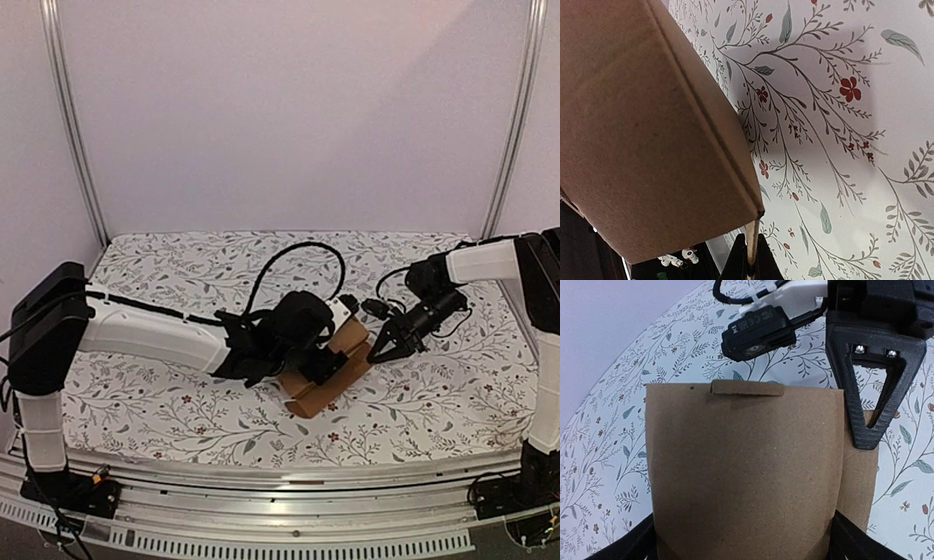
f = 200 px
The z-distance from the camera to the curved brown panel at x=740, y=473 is 74mm.
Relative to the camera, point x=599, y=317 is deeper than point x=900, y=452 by 179mm.
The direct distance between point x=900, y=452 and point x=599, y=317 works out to 595mm.
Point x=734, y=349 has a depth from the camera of 136mm.
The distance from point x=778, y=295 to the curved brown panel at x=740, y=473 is 112mm.
